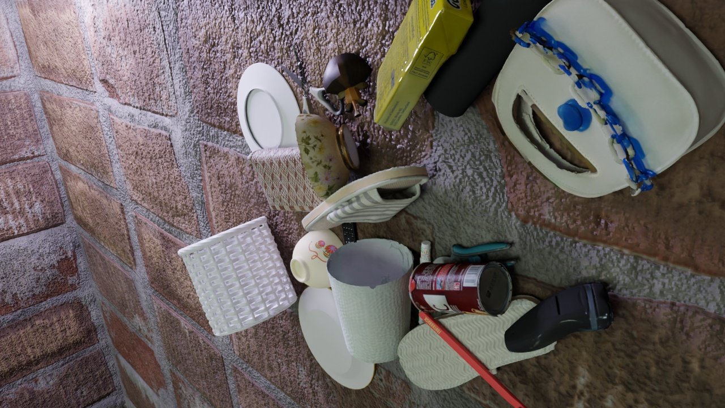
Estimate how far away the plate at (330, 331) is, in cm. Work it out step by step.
Edges: (305, 289), (362, 389)
Real span across the view ≈ 23.2 cm
Apparent span = sqrt((362 - 305)^2 + (389 - 289)^2) = 115 px
Focal length ≈ 520 px
Depth = focal length * real span / apparent span = 520 * 23.2 / 115 = 104.9 cm
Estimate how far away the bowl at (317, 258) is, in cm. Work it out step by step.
Edges: (326, 229), (309, 286)
Real span across the view ≈ 11.0 cm
Apparent span = sqrt((326 - 309)^2 + (286 - 229)^2) = 59 px
Depth = focal length * real span / apparent span = 520 * 11.0 / 59 = 96.9 cm
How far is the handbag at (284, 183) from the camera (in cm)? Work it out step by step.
Edges: (271, 148), (299, 211)
Real span across the view ≈ 12.6 cm
Apparent span = sqrt((299 - 271)^2 + (211 - 148)^2) = 69 px
Depth = focal length * real span / apparent span = 520 * 12.6 / 69 = 95.0 cm
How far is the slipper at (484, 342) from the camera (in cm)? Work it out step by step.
Edges: (397, 356), (536, 304)
Real span across the view ≈ 21.1 cm
Apparent span = sqrt((536 - 397)^2 + (356 - 304)^2) = 148 px
Depth = focal length * real span / apparent span = 520 * 21.1 / 148 = 74.1 cm
